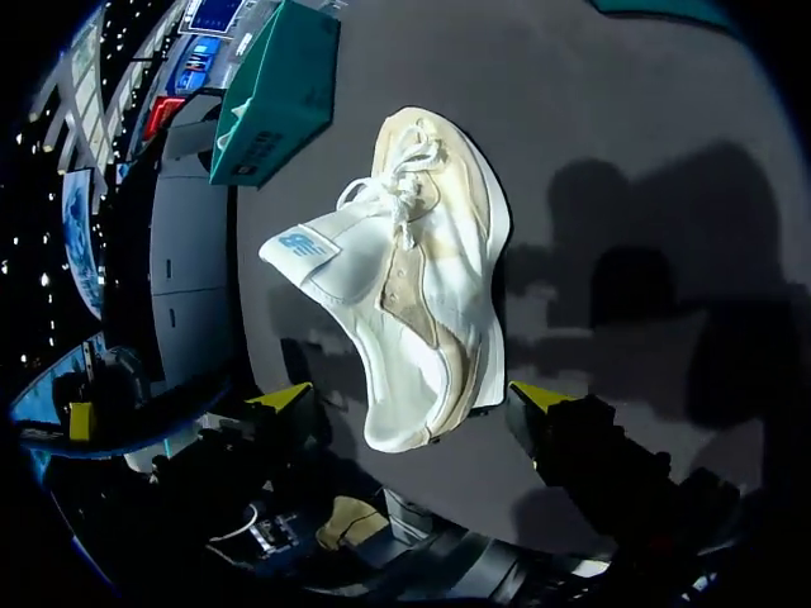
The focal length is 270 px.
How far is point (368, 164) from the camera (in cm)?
31.1
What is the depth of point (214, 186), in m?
1.883
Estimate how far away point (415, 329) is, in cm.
15.5
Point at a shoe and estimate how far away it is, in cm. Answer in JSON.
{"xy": [398, 265], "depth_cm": 15.7}
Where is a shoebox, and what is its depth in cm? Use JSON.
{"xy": [280, 95], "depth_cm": 27.8}
